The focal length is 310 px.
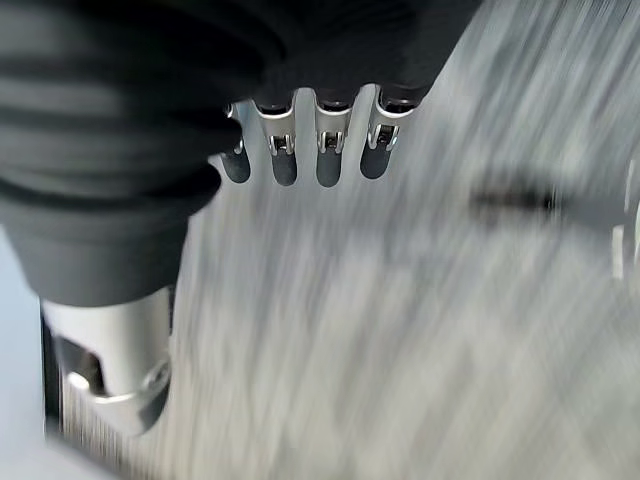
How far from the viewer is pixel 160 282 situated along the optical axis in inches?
2.37

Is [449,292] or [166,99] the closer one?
[166,99]

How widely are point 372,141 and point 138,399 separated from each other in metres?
0.134

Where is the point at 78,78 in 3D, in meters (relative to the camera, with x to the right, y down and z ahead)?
(-0.026, -0.020, 0.036)

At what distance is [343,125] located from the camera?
5.40 inches

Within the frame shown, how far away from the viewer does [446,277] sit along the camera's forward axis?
0.652 meters

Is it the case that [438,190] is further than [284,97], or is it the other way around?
[438,190]

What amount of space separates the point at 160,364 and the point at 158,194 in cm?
4.0

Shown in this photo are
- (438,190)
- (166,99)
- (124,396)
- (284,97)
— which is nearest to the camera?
(166,99)

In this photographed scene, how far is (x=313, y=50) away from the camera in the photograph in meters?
0.066

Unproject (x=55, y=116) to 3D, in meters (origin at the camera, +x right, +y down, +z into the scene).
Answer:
(-0.030, -0.017, 0.038)

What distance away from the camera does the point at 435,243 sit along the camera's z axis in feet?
2.114

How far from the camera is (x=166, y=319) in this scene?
0.219 ft

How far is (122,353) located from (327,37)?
74 millimetres

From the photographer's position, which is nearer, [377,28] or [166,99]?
[166,99]

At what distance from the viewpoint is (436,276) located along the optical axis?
65.8 centimetres

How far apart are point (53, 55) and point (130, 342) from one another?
4.7cm

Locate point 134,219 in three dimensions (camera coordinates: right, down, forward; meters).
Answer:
(-0.026, -0.005, 0.048)

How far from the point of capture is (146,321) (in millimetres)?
61

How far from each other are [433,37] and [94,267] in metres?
0.085

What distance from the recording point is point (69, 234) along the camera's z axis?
0.154 feet

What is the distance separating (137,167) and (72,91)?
11 mm

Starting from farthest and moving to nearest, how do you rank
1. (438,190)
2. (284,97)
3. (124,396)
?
(438,190), (284,97), (124,396)
